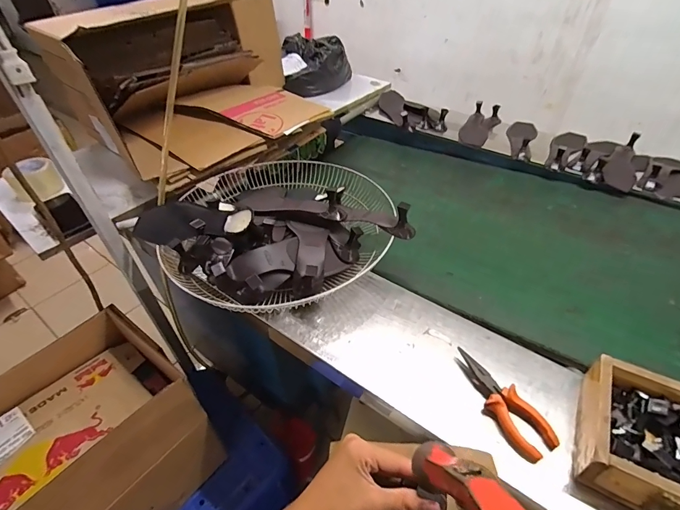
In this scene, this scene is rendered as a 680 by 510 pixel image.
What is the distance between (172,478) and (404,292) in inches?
24.33

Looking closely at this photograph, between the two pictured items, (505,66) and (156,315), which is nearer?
(156,315)

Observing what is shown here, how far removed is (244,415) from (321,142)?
795mm

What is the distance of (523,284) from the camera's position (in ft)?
2.17

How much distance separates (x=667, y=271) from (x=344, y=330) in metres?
0.60

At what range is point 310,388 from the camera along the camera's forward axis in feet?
3.57

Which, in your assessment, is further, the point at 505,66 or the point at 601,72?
the point at 505,66

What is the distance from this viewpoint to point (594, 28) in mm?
1454

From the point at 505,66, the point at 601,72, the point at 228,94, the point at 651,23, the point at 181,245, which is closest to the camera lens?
the point at 181,245

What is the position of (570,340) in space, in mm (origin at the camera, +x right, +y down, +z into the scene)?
(356, 132, 563)

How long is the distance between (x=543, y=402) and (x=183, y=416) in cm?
62.6

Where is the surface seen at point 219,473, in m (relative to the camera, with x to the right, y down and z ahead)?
(-0.296, 0.537, 0.895)

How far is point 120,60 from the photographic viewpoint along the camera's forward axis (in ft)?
3.04

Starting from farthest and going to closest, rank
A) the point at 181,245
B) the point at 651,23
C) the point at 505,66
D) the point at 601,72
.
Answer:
the point at 505,66, the point at 601,72, the point at 651,23, the point at 181,245

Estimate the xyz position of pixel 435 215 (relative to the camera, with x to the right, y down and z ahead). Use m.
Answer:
(0.227, -0.095, 0.871)

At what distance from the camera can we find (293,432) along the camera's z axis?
1.01 meters

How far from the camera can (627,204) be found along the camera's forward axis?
84.2 centimetres

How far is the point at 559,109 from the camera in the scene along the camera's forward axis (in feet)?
5.38

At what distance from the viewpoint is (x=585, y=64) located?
1.52 m

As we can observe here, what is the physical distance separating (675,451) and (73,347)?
101.5 centimetres

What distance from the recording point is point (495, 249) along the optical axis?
0.76 meters

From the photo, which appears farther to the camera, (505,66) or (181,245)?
(505,66)

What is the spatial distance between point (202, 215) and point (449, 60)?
171.6 cm
